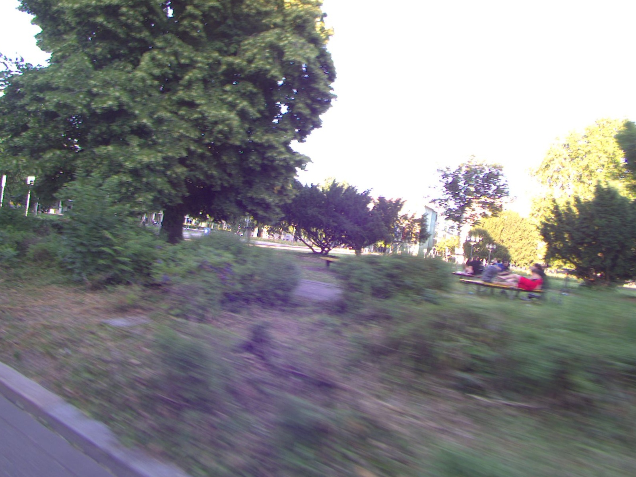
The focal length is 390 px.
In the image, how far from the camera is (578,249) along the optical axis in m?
21.2

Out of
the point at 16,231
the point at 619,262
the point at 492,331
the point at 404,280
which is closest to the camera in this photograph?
the point at 492,331

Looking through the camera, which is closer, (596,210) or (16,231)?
(16,231)

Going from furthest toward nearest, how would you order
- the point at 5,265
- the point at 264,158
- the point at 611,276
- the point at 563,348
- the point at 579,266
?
the point at 579,266 → the point at 611,276 → the point at 264,158 → the point at 5,265 → the point at 563,348

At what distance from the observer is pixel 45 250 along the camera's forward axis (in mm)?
8051

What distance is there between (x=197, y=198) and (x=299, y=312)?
9961 mm

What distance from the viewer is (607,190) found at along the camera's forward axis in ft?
65.0

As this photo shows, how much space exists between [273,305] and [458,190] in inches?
719

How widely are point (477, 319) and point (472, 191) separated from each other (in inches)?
751

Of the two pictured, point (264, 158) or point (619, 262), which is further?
point (619, 262)

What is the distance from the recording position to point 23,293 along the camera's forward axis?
6.10 meters

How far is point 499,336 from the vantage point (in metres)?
3.90

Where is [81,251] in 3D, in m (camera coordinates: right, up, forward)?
(-3.89, -0.22, 6.49)

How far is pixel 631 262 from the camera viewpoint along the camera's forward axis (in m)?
20.4

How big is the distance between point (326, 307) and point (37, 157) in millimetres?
9000

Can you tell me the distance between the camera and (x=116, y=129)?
9.85 m

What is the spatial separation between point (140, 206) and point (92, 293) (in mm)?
3378

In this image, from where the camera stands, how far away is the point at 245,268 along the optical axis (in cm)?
677

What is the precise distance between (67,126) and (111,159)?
209cm

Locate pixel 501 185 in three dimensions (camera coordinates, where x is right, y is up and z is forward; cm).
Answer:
(1010, 282, 2159)

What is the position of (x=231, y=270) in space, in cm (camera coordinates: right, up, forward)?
(-134, -48, 611)

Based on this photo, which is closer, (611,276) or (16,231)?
(16,231)

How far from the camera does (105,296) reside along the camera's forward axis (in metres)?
6.44
